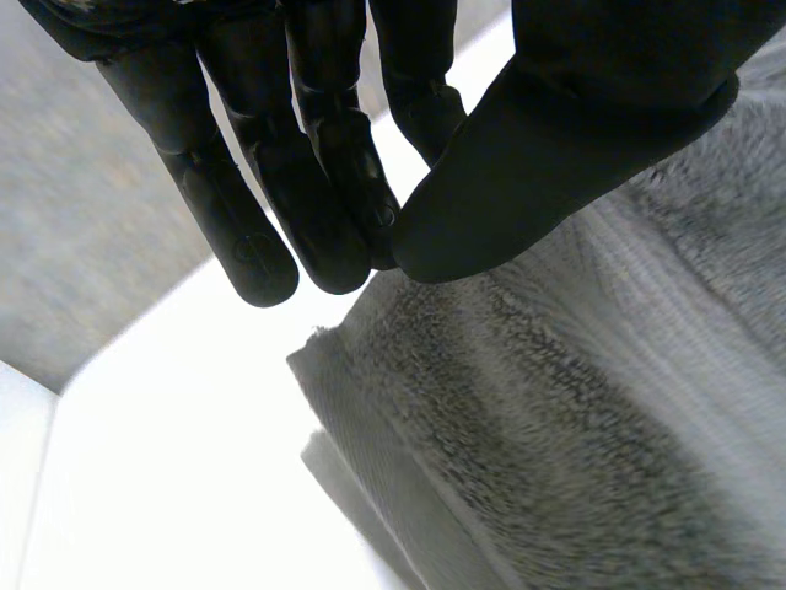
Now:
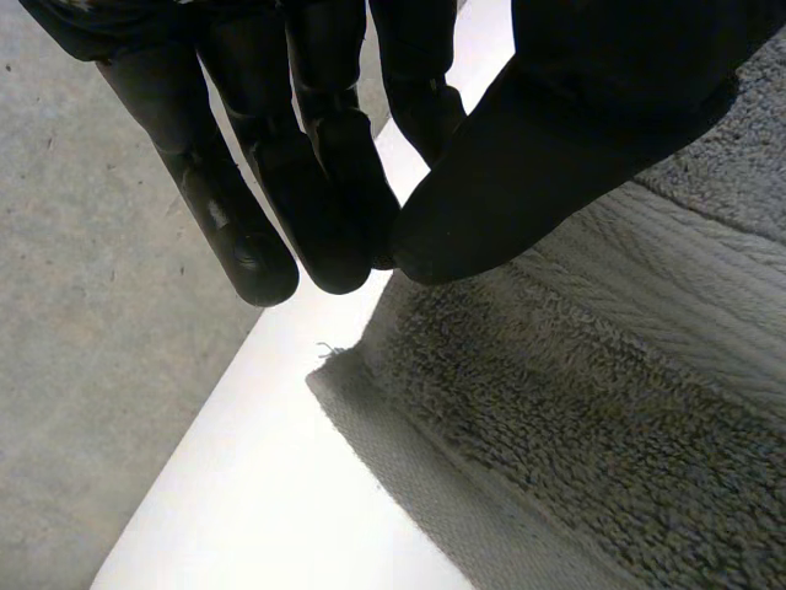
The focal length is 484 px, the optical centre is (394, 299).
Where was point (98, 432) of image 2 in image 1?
[111, 261]
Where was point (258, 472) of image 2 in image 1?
[233, 322]
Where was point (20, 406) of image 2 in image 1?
[58, 220]
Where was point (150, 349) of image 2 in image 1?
[169, 210]
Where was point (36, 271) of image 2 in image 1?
[99, 117]
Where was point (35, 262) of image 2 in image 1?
[100, 110]
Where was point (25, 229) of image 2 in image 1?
[100, 80]
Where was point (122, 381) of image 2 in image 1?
[140, 227]
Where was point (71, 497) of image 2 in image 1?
[77, 303]
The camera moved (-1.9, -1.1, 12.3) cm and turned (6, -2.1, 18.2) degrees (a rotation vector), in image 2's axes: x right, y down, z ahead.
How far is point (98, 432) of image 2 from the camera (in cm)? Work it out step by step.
Same point in image 1: (111, 261)
Lens distortion: small
Without the rotation = (111, 261) rotated by (-6, 2.1, -18.2) degrees = (142, 397)
Shift in x = 142 - 98 = 44 px
Pixels from centre = 142 - 394 = -252 px
Depth = (focal length * move right - pixels from centre * move ahead) / shift = (484 * (-1.9) - (-252) * 12.3) / 44 = (-919.6 - (-3099.6)) / 44 = 2180 / 44 = 49.5 cm
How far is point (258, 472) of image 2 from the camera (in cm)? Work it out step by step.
Same point in image 1: (233, 322)
Lens distortion: small
Without the rotation = (233, 322) rotated by (-6, 2.1, -18.2) degrees = (273, 419)
Shift in y = 419 - 472 = -53 px
Pixels from centre = 419 - 299 = 120 px
Depth = (focal length * move down - pixels from centre * move ahead) / shift = (484 * (-1.1) - 120 * 12.3) / (-53) = (-532.4 - 1476) / (-53) = -2008.4 / (-53) = 37.9 cm
